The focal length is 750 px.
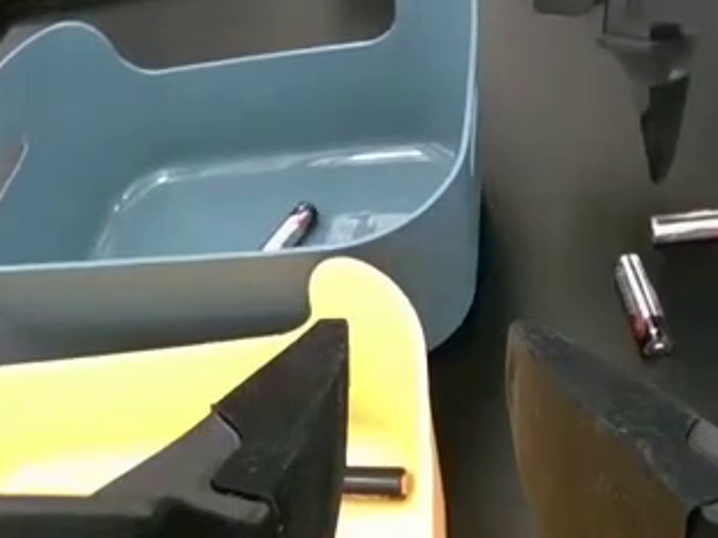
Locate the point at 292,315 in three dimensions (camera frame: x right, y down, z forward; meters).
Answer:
(-0.029, 0.019, 0.323)

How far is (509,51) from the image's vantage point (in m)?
0.529

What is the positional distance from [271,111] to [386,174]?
0.088 meters

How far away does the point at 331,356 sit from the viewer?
0.302 ft

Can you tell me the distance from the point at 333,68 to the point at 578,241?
7.14 inches

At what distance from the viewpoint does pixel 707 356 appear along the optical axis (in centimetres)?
34.8

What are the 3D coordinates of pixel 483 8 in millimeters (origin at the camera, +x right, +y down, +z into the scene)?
(97, -204, 573)

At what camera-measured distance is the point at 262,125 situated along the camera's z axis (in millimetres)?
501

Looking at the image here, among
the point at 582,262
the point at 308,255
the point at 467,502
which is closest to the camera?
the point at 308,255

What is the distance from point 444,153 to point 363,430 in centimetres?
19.9

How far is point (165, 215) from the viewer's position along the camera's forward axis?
510 millimetres

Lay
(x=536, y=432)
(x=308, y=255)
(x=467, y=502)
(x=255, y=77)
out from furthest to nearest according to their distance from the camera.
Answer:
(x=255, y=77) > (x=467, y=502) > (x=308, y=255) > (x=536, y=432)

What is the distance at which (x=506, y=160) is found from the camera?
0.462 m

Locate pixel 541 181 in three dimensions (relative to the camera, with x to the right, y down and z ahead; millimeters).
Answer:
(108, -53, 443)

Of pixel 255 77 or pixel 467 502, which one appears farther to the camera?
pixel 255 77

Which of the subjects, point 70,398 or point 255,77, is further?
point 255,77

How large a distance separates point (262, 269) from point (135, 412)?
0.374 feet

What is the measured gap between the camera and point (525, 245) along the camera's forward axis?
0.416m

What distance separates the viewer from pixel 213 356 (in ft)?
1.075

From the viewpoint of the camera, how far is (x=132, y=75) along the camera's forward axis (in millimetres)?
492

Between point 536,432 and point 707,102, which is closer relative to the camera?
point 536,432

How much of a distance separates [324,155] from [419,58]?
0.326 ft
